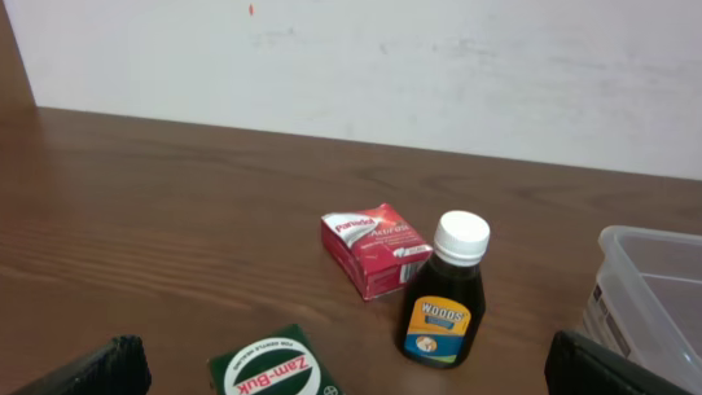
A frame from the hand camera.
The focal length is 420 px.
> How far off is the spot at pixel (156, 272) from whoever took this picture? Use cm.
35cm
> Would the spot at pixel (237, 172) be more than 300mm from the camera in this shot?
Yes
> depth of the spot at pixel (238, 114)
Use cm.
62cm
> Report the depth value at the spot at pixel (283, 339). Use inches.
10in
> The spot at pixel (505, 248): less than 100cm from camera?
Yes
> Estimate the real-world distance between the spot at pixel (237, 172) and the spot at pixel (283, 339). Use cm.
29cm
